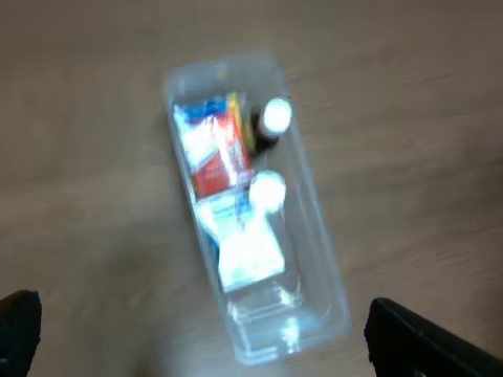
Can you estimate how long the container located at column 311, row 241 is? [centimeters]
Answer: 41.2 cm.
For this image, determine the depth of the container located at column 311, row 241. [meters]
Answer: 0.466 m.
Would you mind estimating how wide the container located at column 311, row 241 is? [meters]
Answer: 0.175 m.
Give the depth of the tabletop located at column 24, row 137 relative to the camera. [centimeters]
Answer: 45.2 cm.
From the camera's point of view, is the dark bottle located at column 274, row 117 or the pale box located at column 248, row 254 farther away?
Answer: The pale box.
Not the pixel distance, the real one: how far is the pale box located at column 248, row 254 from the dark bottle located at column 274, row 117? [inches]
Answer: 7.1 in.
